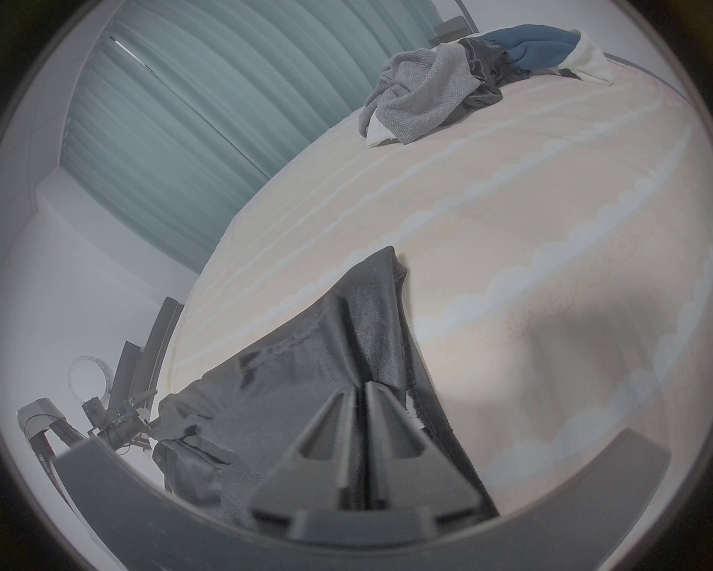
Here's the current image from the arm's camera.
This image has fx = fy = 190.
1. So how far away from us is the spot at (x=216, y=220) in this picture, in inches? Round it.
59 in.
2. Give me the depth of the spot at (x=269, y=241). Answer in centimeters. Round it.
33 cm.
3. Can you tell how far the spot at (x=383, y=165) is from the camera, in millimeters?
222 mm.
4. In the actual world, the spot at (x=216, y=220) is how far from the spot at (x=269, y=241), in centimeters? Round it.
173 cm.
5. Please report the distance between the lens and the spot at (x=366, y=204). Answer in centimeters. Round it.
19 cm.
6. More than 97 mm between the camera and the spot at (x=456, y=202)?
Yes.
